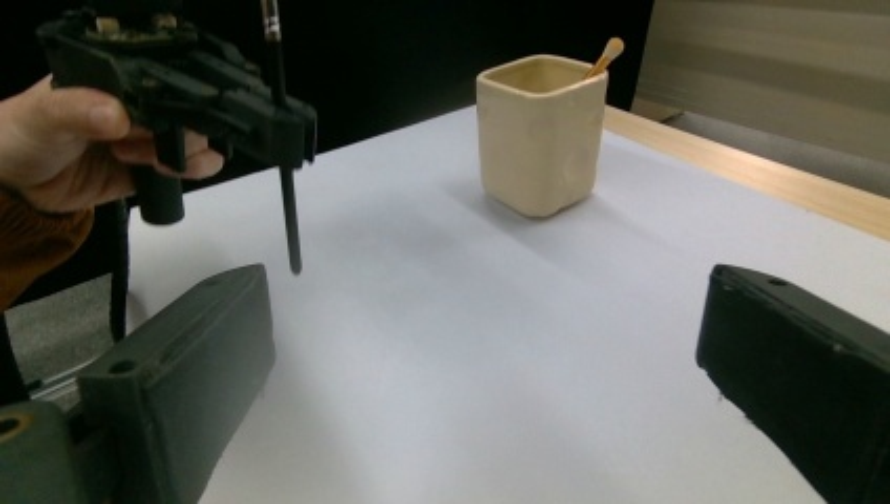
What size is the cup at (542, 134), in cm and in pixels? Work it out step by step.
True size ≈ 13.9 cm
Edges: (542, 55), (542, 215)
Size in pixels = 215 − 55 = 160 px
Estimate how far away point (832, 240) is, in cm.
33.0
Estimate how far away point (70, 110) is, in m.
0.194
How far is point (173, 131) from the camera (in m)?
0.210
